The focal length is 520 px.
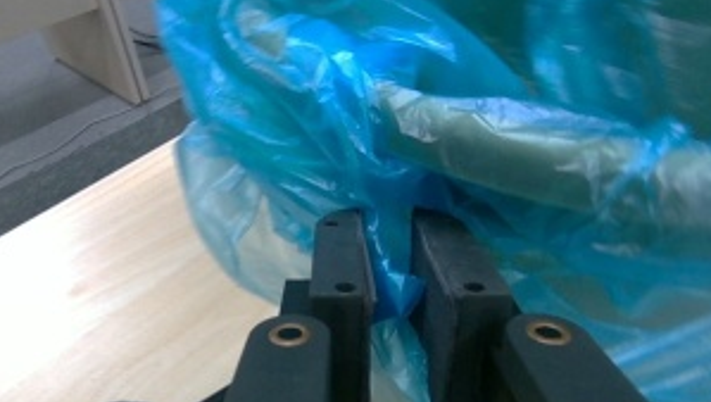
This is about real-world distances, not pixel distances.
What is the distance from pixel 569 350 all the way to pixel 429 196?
4.5 cm

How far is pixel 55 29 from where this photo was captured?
5.651ft

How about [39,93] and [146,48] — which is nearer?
[39,93]

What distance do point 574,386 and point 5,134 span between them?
1834mm

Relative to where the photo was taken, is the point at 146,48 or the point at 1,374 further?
the point at 146,48

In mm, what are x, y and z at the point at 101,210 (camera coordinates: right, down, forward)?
(-182, 7, 363)

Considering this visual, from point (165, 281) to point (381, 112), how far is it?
0.845 feet

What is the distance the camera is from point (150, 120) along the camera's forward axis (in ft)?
5.142

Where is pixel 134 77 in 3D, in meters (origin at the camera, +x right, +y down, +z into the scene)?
(-0.683, -0.382, 1.583)

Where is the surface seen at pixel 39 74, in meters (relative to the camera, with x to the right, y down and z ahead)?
(-1.117, -0.445, 1.797)

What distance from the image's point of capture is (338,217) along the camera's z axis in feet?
0.333

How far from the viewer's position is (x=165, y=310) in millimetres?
299

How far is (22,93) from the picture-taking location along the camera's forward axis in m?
1.698

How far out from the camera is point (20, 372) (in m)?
0.268

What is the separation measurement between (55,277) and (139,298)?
2.39 inches

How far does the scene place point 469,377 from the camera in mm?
77

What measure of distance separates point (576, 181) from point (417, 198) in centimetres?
3.0

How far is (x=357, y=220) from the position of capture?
100 mm

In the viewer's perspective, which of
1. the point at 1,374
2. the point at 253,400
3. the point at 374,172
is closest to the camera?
the point at 253,400

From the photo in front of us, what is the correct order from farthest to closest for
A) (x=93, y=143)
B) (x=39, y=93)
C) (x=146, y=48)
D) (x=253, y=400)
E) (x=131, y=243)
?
(x=146, y=48)
(x=39, y=93)
(x=93, y=143)
(x=131, y=243)
(x=253, y=400)

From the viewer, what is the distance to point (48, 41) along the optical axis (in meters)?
1.837

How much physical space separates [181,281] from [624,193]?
279 millimetres

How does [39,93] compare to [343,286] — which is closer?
[343,286]
